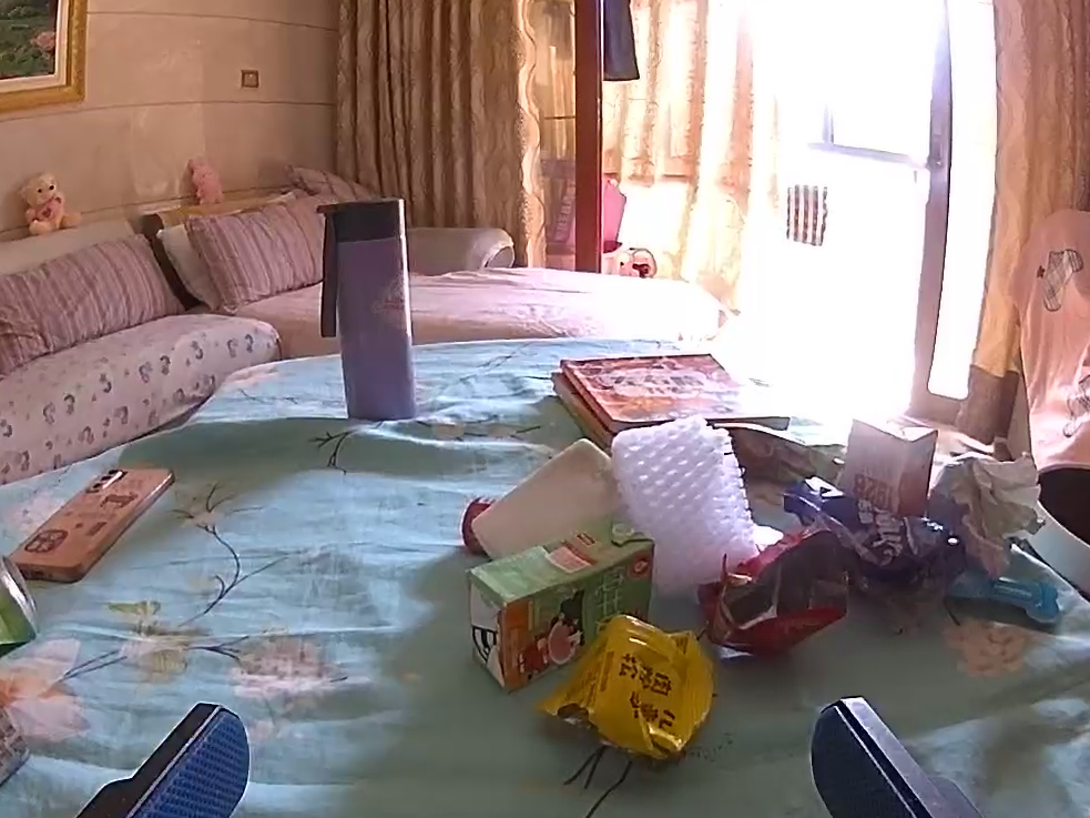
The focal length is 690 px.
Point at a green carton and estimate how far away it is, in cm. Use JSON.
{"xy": [559, 597], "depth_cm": 28.9}
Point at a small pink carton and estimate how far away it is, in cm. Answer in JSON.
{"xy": [888, 466], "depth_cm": 35.1}
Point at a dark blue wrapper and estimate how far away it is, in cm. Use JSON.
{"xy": [886, 536], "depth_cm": 31.7}
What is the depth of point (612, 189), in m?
3.44
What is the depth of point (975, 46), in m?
1.49
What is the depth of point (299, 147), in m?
2.64
